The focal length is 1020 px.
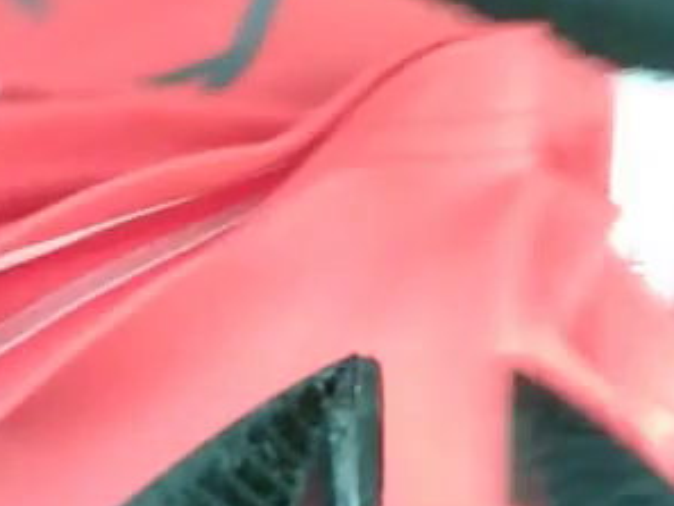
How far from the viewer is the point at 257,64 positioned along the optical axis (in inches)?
6.43

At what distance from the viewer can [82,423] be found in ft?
0.515

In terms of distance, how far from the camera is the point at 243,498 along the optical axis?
0.106 metres

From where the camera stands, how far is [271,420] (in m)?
0.120
